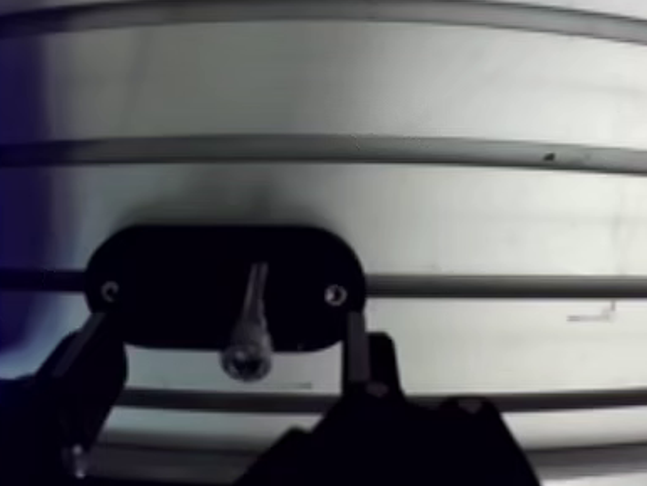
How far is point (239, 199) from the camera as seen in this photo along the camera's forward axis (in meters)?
0.229

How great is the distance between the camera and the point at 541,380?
0.245 meters

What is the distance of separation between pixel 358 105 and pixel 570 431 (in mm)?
162

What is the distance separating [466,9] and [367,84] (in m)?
0.046

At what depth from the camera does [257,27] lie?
0.213 meters

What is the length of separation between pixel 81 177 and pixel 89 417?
111 mm

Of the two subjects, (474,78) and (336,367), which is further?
(336,367)

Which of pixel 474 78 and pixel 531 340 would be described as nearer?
pixel 474 78

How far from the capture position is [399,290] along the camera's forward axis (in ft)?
0.789

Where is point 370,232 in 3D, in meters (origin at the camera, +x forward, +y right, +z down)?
(0.231, 0.017, -0.004)

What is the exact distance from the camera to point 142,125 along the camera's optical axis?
0.728 ft

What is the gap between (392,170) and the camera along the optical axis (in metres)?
0.225

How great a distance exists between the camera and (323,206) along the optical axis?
0.752 feet

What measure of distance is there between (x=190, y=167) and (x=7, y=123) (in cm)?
7.6

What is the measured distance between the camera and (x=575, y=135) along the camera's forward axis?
21.9cm

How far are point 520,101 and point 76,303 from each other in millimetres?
184

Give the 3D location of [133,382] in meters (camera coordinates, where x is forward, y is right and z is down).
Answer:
(0.249, -0.077, 0.056)

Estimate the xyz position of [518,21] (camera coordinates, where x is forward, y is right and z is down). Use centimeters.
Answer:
(21.5, 6.9, -8.0)

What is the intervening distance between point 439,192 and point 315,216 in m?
0.045

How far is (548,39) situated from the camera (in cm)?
21.1
